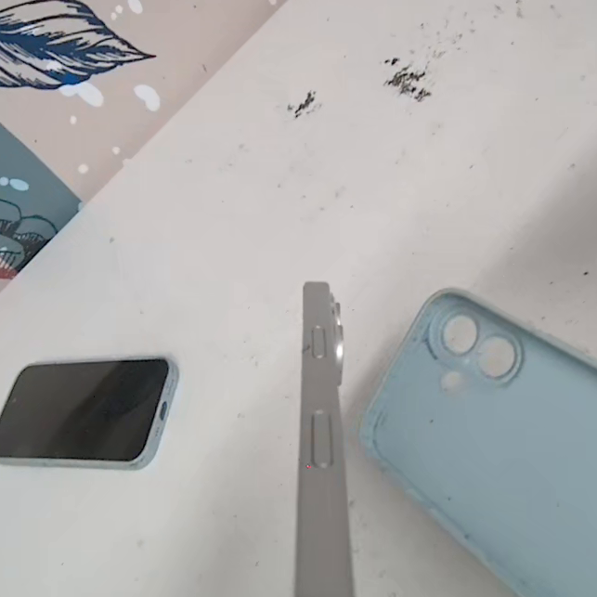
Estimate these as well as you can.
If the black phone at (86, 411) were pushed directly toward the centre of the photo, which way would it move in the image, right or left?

right

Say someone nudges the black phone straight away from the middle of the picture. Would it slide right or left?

left

